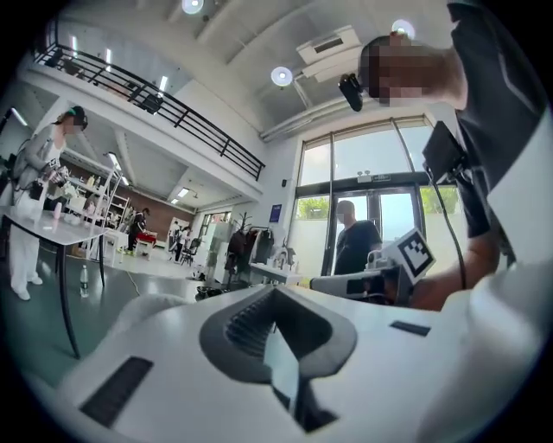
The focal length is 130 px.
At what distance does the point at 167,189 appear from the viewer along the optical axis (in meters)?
4.388

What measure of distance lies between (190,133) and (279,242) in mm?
3091

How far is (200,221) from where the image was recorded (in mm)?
6060

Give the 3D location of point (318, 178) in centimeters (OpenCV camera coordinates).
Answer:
(109.0, -106.5, 304.4)

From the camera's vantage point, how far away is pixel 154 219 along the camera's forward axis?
4865 millimetres

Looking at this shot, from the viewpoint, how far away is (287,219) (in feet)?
9.549

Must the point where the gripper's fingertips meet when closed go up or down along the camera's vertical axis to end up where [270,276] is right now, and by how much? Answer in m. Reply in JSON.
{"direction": "down", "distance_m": 0.663}

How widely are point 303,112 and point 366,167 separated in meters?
2.275

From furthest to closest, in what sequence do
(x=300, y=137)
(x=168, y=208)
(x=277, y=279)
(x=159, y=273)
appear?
(x=168, y=208)
(x=300, y=137)
(x=159, y=273)
(x=277, y=279)

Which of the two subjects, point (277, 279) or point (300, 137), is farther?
point (300, 137)

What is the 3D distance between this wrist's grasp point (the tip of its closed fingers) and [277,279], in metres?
1.584

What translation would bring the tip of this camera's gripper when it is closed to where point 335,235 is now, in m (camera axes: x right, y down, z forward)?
(1.161, 0.214, 2.231)

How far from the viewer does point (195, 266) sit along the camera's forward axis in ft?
14.126

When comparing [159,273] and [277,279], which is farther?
[159,273]

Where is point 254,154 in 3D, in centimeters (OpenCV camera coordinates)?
(-62.3, -213.0, 383.7)

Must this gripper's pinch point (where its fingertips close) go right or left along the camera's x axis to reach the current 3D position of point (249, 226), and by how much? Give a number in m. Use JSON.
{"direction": "left", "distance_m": 0.664}

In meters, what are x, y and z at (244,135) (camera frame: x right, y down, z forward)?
(-0.897, -2.657, 3.540)

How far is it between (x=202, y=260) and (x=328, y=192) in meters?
4.651

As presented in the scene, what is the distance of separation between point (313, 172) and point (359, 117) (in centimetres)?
196.1

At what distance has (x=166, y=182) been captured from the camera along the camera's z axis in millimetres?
3825

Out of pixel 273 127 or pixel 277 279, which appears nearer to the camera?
pixel 277 279

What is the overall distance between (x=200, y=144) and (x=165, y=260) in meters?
4.194

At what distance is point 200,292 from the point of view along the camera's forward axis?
1.807 meters

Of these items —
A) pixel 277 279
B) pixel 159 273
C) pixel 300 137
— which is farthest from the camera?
pixel 300 137

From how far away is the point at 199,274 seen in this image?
3087 mm

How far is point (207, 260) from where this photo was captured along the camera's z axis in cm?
336.4

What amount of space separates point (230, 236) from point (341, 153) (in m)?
3.549
